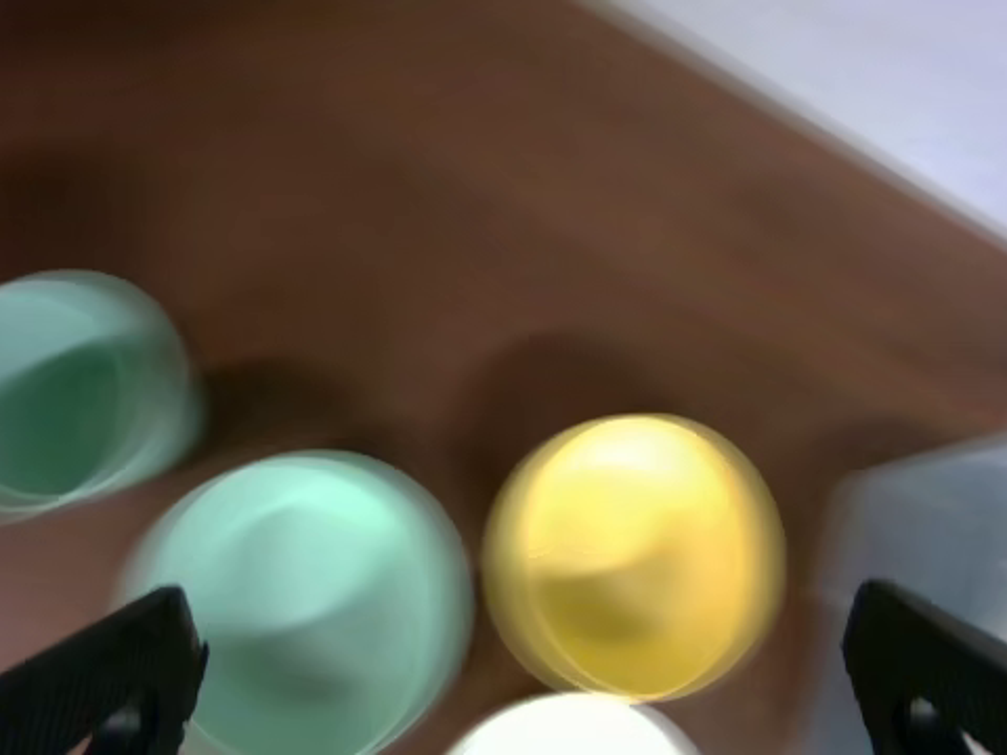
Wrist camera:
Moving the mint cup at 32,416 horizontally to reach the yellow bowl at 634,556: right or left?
Right
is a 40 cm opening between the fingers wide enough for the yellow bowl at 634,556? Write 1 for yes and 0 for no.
1
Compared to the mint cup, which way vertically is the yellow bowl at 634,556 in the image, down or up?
Down
